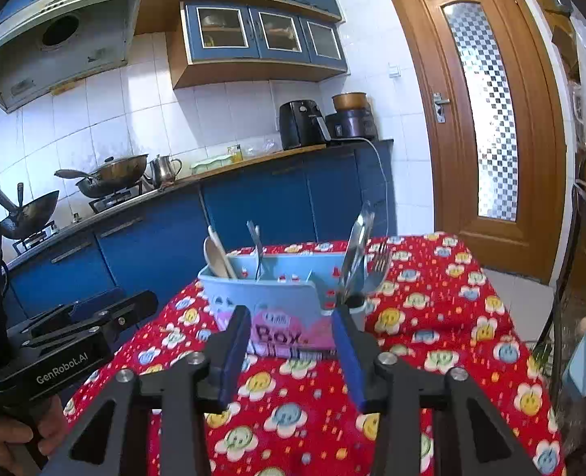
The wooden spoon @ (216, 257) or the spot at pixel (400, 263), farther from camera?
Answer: spot at pixel (400, 263)
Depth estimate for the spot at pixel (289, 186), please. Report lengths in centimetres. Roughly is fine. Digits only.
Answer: 101
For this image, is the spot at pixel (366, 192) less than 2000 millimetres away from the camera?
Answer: yes
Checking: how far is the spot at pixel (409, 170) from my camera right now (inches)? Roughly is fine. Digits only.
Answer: 57
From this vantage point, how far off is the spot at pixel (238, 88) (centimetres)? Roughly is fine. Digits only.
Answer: 129
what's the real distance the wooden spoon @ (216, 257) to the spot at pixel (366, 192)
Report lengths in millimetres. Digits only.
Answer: 1213
